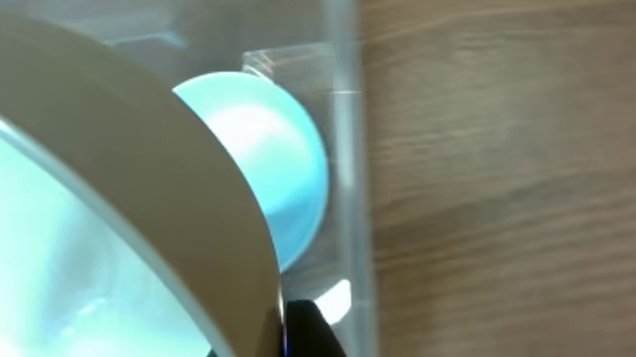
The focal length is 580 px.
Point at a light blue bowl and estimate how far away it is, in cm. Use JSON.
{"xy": [262, 124], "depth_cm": 34.2}
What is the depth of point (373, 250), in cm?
35.1
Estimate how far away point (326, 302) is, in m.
0.354
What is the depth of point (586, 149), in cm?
32.4
